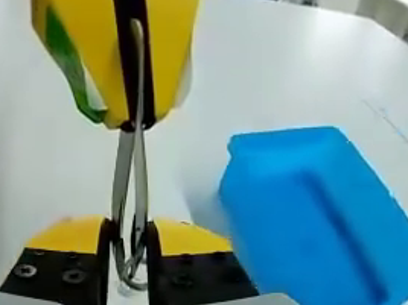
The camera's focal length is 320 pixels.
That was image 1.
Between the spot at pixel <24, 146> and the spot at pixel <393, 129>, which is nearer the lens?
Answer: The spot at pixel <24, 146>
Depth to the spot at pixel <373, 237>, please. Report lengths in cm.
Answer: About 24.1 cm
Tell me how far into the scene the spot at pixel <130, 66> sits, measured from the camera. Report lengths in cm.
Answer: About 7.7 cm
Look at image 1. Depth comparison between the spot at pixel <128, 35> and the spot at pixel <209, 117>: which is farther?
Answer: The spot at pixel <209, 117>
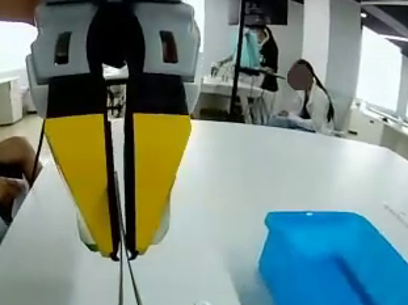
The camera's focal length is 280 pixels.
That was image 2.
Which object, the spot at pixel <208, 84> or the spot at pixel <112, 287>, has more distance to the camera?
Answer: The spot at pixel <208, 84>
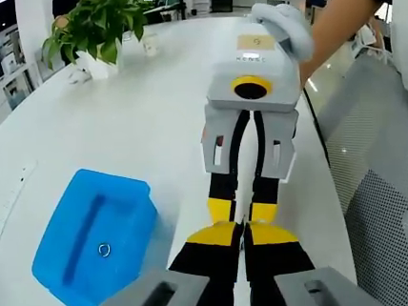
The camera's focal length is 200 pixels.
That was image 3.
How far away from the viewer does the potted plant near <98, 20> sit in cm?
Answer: About 39.6 cm
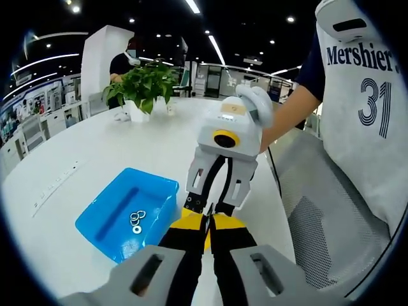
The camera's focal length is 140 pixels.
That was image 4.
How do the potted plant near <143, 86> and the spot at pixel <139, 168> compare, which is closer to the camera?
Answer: The spot at pixel <139, 168>
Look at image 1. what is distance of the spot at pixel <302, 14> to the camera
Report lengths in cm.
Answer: About 77.0 cm
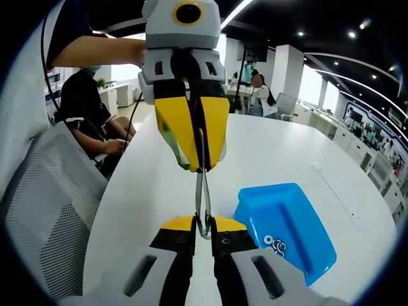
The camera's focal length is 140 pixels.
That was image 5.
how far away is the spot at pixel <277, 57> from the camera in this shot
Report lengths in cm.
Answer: About 296.1 cm
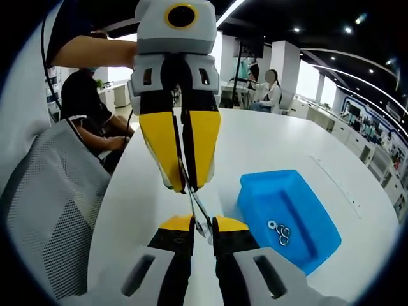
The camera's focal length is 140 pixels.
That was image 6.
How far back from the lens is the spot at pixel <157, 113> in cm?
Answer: About 8.0 cm
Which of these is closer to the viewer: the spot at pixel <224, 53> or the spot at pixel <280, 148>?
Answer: The spot at pixel <280, 148>
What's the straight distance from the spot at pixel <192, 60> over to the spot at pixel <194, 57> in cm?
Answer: About 0.7 cm
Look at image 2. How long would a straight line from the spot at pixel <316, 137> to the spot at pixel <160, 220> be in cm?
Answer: About 83.1 cm
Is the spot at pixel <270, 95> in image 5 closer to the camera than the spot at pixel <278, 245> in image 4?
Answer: No
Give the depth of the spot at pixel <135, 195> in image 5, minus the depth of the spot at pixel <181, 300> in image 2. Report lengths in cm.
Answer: 2.9 cm
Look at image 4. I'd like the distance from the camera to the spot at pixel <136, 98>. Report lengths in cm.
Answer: About 50.3 cm
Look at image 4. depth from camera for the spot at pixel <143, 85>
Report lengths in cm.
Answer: About 49.9 cm
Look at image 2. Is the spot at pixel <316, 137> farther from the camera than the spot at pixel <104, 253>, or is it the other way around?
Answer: The spot at pixel <316, 137>
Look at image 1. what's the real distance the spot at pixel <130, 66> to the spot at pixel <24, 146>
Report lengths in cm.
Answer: About 20.6 cm
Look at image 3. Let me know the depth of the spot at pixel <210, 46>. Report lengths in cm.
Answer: About 73.5 cm
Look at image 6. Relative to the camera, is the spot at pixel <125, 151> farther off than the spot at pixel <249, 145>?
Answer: No
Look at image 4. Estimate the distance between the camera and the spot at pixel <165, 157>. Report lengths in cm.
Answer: About 38.8 cm
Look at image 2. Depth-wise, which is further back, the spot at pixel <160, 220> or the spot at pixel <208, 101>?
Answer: The spot at pixel <208, 101>
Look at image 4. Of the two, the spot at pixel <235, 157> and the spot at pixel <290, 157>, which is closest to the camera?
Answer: The spot at pixel <235, 157>
